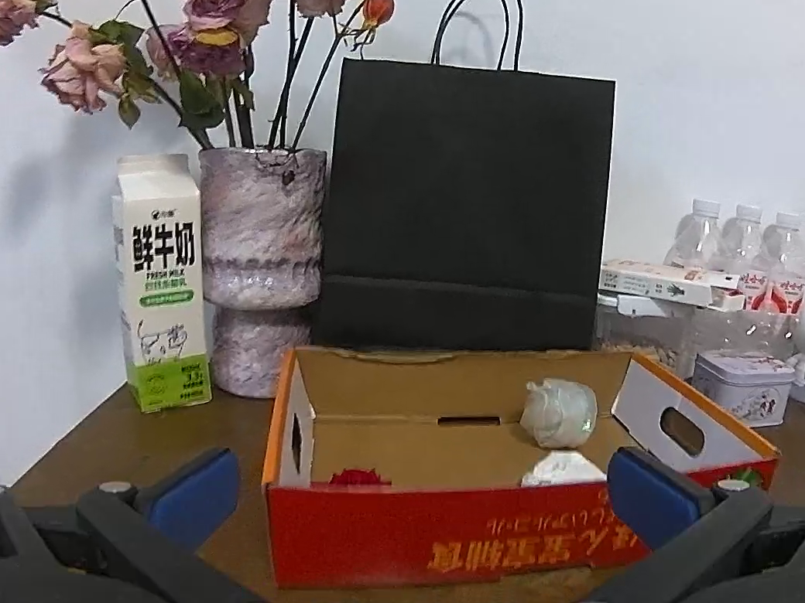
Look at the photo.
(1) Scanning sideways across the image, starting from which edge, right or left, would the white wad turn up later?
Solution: left
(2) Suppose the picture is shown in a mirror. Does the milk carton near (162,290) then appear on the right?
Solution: yes
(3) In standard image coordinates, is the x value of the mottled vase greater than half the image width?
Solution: no
